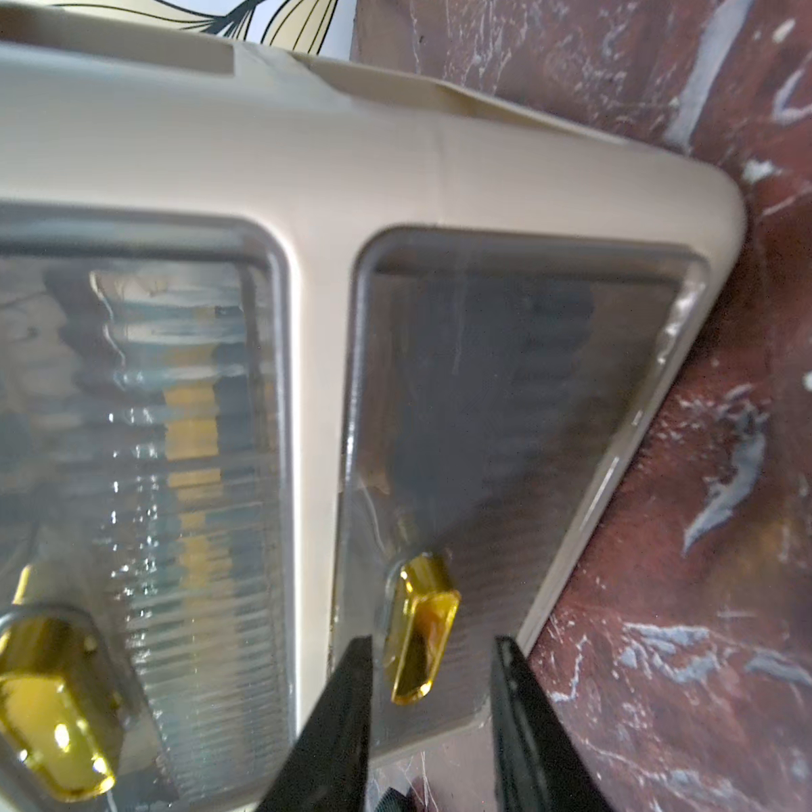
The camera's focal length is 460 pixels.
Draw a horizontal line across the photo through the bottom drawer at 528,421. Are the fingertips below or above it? In the photo, the fingertips are below the bottom drawer at 528,421.
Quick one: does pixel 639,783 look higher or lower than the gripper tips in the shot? In the shot, pixel 639,783 appears lower than the gripper tips.
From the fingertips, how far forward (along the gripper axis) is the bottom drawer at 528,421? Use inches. The fingertips would come level with the bottom drawer at 528,421 after a forward move of 0.8 inches.
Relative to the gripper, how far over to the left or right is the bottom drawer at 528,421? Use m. The lateral move that lines the hand up with the bottom drawer at 528,421 is 0.020 metres right.
